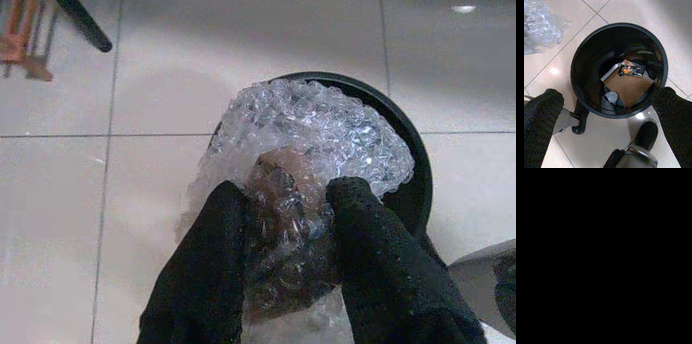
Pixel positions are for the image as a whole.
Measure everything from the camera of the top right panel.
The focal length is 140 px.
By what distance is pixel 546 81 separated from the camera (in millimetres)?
697

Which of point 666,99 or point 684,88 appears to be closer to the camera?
point 666,99

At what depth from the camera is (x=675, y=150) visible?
79 millimetres

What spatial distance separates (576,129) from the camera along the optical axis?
574 mm

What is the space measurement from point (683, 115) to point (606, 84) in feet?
1.621

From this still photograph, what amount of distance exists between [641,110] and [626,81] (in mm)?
220

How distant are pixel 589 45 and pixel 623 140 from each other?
397 millimetres

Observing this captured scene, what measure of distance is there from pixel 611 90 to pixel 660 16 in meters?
0.355

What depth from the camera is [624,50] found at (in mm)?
516

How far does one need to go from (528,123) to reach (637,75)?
49.4 centimetres

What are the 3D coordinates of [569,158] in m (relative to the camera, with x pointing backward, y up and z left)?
(-0.620, -0.329, 0.171)

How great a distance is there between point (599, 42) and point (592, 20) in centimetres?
29.6

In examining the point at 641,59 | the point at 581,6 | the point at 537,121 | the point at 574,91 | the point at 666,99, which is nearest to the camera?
the point at 537,121

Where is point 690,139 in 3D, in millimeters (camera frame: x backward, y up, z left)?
(-69, -26, -39)

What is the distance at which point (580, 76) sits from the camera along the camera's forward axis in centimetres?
43.5

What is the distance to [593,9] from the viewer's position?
0.670 metres

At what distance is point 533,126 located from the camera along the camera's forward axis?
0.204 feet

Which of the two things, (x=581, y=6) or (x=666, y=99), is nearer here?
(x=666, y=99)

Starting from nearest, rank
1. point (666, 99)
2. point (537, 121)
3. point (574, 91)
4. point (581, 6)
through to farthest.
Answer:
point (537, 121)
point (666, 99)
point (574, 91)
point (581, 6)

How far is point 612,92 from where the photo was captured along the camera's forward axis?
0.555 metres

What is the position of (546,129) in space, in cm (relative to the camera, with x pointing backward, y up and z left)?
(-7.5, -2.5, 3.4)

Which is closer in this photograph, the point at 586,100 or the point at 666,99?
the point at 666,99

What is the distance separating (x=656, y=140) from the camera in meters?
0.554
